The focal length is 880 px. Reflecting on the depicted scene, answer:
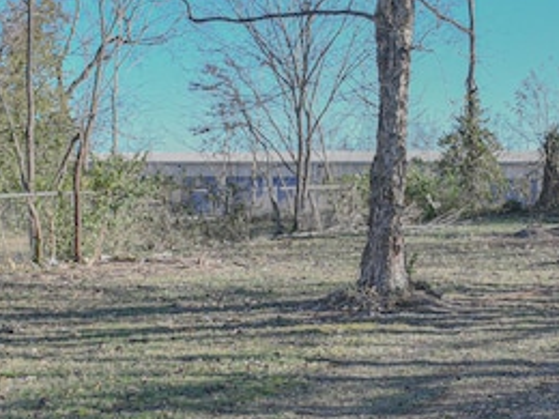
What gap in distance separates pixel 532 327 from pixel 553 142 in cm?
1987

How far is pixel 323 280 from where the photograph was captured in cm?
1426

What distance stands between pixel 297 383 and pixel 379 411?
106 centimetres

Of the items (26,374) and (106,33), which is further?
(106,33)

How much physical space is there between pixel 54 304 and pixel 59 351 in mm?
3712

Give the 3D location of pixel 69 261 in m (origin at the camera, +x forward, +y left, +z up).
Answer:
(18.56, 4.20, -1.06)

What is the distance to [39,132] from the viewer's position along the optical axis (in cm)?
2380

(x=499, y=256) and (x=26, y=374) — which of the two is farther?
(x=499, y=256)

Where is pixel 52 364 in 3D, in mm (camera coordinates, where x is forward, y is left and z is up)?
(8408, 2059, -1428)

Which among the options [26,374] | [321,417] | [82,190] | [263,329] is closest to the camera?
[321,417]

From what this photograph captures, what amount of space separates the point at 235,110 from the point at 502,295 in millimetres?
18219

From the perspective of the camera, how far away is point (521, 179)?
33.0 meters

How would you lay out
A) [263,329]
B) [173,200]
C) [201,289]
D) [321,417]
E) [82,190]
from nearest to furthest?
1. [321,417]
2. [263,329]
3. [201,289]
4. [82,190]
5. [173,200]

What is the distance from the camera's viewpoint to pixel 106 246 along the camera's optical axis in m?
19.9

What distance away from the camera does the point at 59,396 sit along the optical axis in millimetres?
7061

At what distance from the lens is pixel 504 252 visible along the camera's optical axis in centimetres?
1862

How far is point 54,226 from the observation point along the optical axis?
61.1ft

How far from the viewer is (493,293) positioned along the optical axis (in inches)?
477

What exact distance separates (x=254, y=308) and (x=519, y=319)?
3429 mm

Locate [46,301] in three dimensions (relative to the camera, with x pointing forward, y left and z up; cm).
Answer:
(1291, 325, -131)

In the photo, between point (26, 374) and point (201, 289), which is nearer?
point (26, 374)

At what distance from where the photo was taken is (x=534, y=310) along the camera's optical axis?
10.6 metres

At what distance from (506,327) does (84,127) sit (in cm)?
1274
